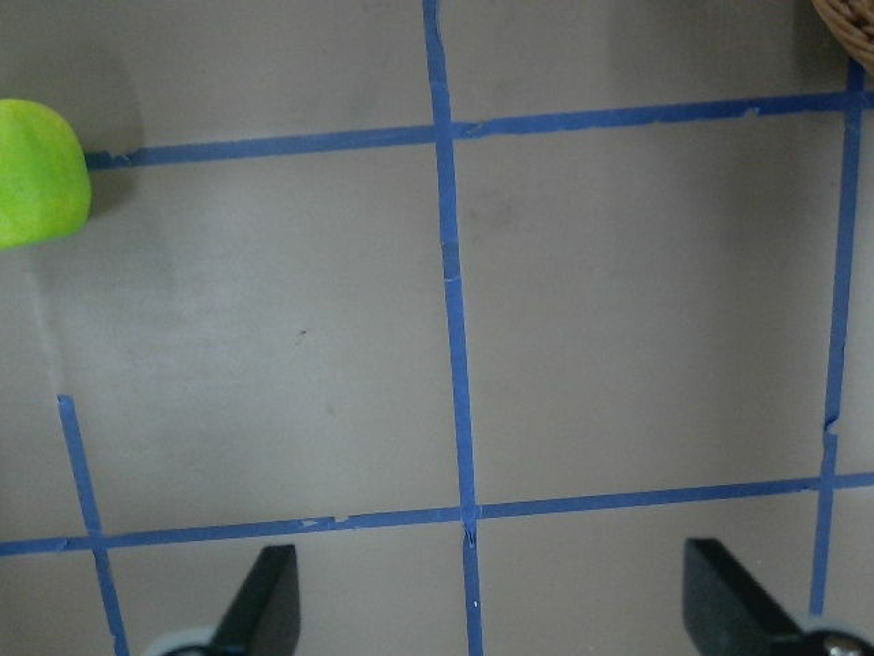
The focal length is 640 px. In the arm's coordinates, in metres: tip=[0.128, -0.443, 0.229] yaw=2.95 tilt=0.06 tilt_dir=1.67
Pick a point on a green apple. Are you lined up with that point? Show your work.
Green apple: pixel (44, 171)
Going straight down, the gripper lands at: (453, 357)
Gap right in the picture: about -0.201 m
Gap up in the picture: about 0.114 m
Picture right, in the arm's axes = (cos(yaw), sin(yaw)) = (cos(2.95), sin(2.95)) = (-0.982, 0.190)
Picture up, in the arm's axes = (-sin(yaw), cos(yaw)) = (-0.190, -0.982)
Move = gap right * picture right + gap up * picture up = -0.201 * (-0.982, 0.190) + 0.114 * (-0.190, -0.982) = (0.176, -0.150) m
Goal = tip + move = (0.128, -0.443) + (0.176, -0.150) = (0.304, -0.593) m
Distance to move = sqrt(0.176^2 + (-0.150)^2) = 0.231 m
Lined up (within 0.02 m)? 0.231 >= 0.02, so no
